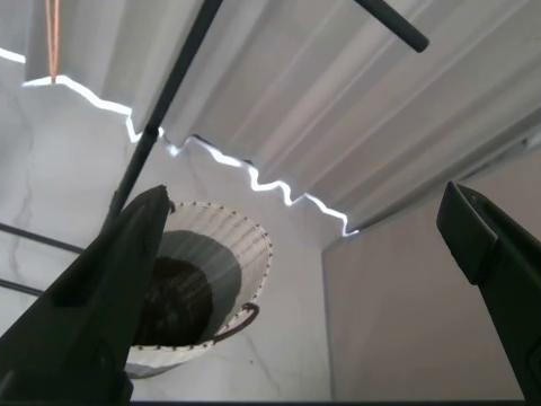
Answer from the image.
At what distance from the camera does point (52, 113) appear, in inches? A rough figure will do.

Close to 54 in.

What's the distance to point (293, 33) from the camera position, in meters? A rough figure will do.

I'd say 1.19 m.

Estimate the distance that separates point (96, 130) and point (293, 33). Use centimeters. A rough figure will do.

Around 84 cm.

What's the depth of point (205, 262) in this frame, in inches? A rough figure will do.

That's 46 in.

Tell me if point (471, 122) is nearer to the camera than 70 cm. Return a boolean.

False

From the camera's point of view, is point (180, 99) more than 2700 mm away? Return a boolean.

False

